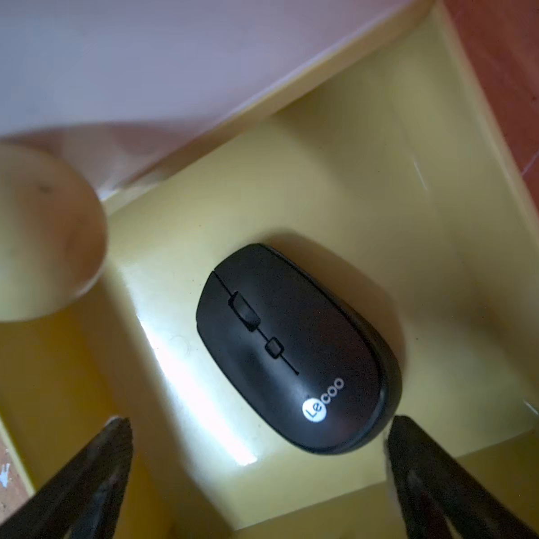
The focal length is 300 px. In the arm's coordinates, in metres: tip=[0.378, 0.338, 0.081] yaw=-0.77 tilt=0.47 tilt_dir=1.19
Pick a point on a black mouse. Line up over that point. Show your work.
Black mouse: at (293, 350)
Spot straight below the gripper: (277, 395)
Gap right in the picture: about 0.006 m
Gap up in the picture: about 0.017 m
Picture right, in the arm's axes = (cos(yaw), sin(yaw)) = (cos(-0.77), sin(-0.77)) = (0.718, -0.696)
Picture up, in the arm's axes = (-sin(yaw), cos(yaw)) = (0.696, 0.718)
Move = gap right * picture right + gap up * picture up = 0.006 * (0.718, -0.696) + 0.017 * (0.696, 0.718) = (0.016, 0.008) m
Goal = tip + move = (0.378, 0.338) + (0.016, 0.008) = (0.394, 0.346) m
Distance to move = sqrt(0.016^2 + 0.008^2) = 0.018 m
Already lined up (within 0.02 m)? 0.018 < 0.02, so yes
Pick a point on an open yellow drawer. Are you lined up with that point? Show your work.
Open yellow drawer: at (440, 205)
Spot straight below the gripper: (277, 395)
Gap right in the picture: about 0.068 m
Gap up in the picture: about 0.074 m
Picture right, in the arm's axes = (cos(yaw), sin(yaw)) = (cos(-0.77), sin(-0.77)) = (0.718, -0.696)
Picture up, in the arm's axes = (-sin(yaw), cos(yaw)) = (0.696, 0.718)
Move = gap right * picture right + gap up * picture up = 0.068 * (0.718, -0.696) + 0.074 * (0.696, 0.718) = (0.100, 0.006) m
Goal = tip + move = (0.378, 0.338) + (0.100, 0.006) = (0.478, 0.344) m
Distance to move = sqrt(0.100^2 + 0.006^2) = 0.100 m
Lined up (within 0.02 m)? 0.100 >= 0.02, so no
